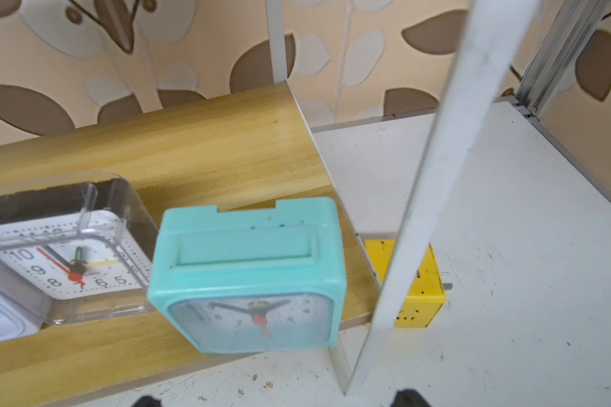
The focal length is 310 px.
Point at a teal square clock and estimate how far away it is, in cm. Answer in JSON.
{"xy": [248, 275], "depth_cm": 9.9}
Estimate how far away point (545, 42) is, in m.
0.453
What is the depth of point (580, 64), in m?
0.439
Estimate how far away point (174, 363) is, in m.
0.138
